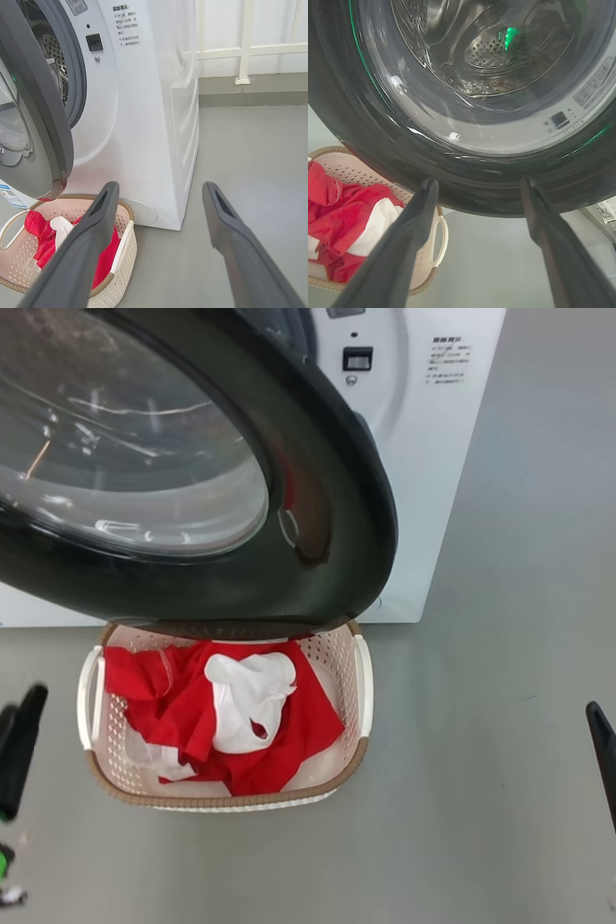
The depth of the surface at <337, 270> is 40.2 cm.
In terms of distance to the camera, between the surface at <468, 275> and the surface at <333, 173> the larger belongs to the surface at <468, 275>.
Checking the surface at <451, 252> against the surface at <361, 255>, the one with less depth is the surface at <361, 255>.
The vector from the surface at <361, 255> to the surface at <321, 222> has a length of 9.8 cm.
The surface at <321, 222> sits 36.7 cm from the camera.
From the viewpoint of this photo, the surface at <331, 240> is 36.0 cm away.
